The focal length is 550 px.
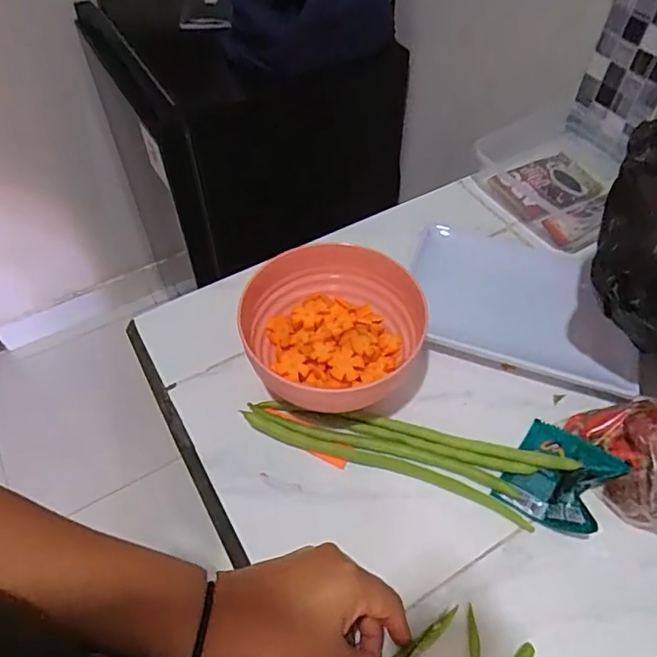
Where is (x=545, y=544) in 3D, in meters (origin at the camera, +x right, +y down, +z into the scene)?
(0.158, 0.157, 0.396)

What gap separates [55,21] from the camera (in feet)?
2.954

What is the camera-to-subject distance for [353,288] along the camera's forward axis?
486 mm

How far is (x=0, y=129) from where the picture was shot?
1.155 m

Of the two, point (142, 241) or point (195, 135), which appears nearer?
point (195, 135)

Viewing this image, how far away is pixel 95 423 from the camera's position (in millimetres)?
1642

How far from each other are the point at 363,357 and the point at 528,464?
6.00 inches

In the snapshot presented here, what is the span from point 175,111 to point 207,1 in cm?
27.7

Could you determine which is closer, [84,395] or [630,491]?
[630,491]

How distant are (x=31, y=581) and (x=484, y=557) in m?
0.288

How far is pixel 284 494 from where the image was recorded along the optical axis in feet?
1.380

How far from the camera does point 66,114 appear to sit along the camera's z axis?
3.684 feet

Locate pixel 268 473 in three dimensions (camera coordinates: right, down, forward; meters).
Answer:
(-0.046, 0.113, 0.427)

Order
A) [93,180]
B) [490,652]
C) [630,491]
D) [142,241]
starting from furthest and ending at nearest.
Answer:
[142,241] → [93,180] → [630,491] → [490,652]

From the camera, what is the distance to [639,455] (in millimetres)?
412

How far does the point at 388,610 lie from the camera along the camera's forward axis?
0.332 metres

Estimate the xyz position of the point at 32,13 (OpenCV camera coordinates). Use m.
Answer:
(-0.481, -0.513, 0.887)

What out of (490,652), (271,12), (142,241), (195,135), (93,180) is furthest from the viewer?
(142,241)

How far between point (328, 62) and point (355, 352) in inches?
26.63

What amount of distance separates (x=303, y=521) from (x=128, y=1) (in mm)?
1054

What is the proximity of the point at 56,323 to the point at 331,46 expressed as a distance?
105.6 centimetres

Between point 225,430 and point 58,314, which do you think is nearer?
point 225,430

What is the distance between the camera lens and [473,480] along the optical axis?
0.424m
